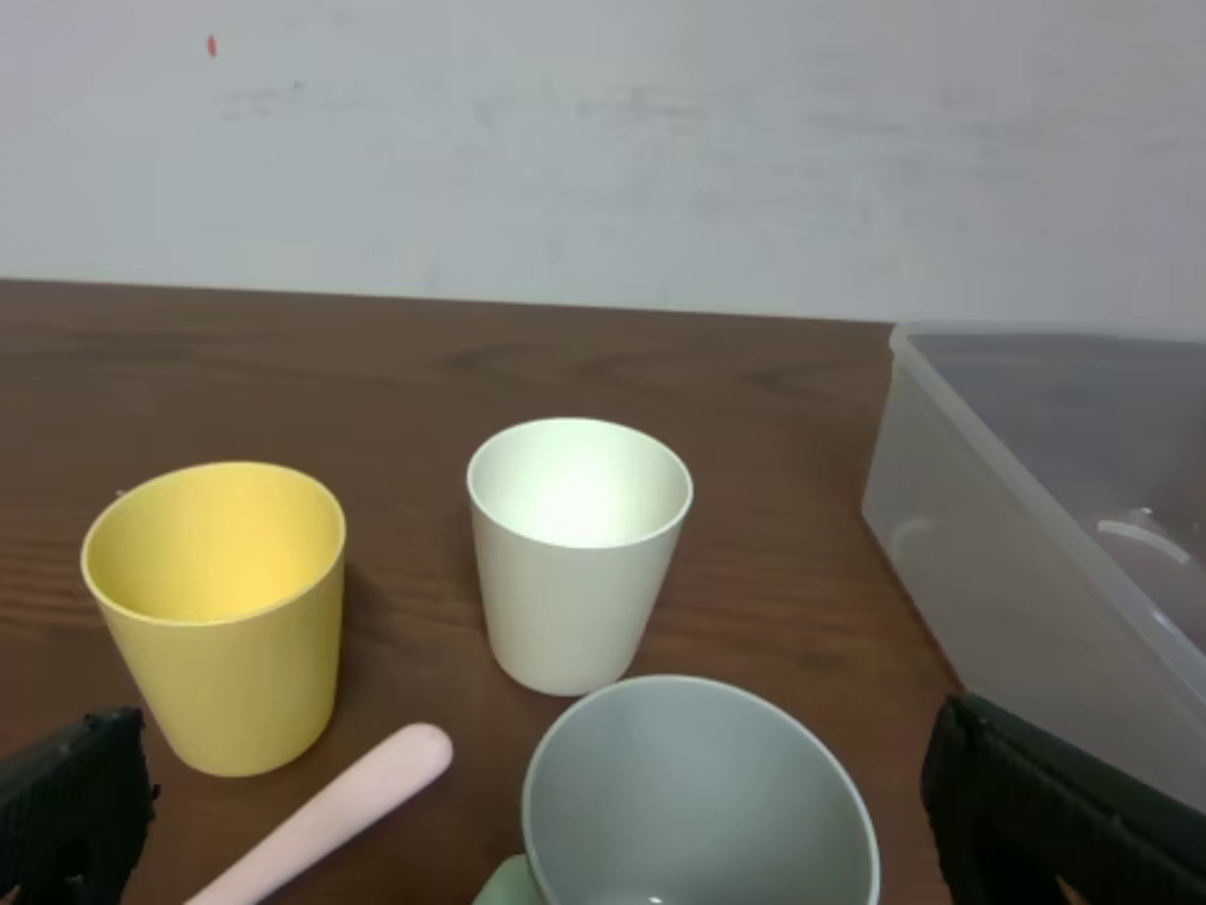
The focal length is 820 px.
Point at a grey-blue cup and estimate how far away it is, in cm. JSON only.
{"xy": [692, 800], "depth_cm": 21.9}
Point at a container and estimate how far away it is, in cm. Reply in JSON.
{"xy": [1094, 501], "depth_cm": 41.3}
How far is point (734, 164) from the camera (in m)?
0.54
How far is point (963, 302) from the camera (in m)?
0.59
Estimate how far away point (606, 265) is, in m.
0.58
